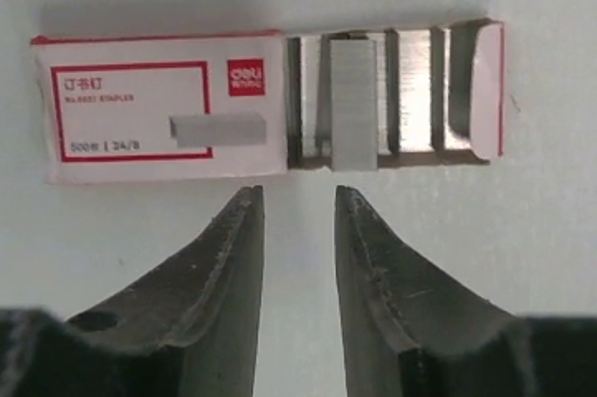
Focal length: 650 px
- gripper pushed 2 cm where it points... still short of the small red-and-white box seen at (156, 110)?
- yes
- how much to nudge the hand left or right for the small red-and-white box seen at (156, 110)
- 3.8 cm to the left
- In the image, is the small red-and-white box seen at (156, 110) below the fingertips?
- no
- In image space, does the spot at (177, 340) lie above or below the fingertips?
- below
